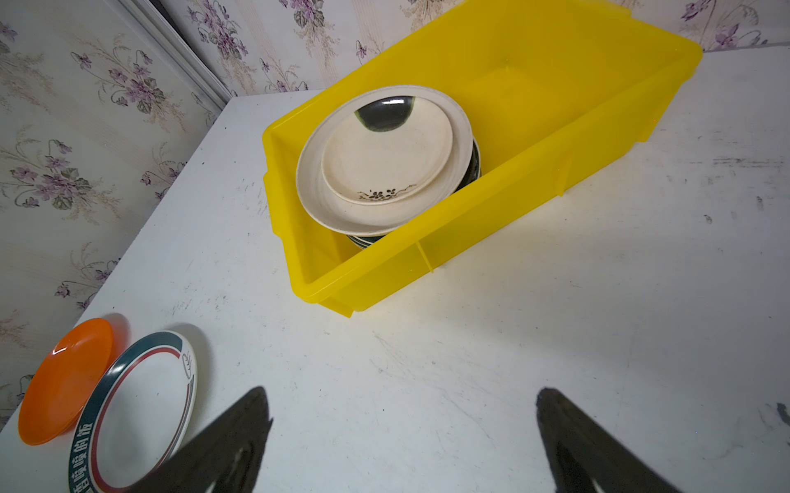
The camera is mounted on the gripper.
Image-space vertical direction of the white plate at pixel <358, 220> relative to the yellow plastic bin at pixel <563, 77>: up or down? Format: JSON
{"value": "down"}
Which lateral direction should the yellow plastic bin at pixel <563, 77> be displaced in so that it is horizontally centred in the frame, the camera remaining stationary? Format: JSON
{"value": "left"}
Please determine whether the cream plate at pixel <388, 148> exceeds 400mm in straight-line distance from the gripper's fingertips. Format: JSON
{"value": false}
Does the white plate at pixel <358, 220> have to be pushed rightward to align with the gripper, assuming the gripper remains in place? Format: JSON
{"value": true}
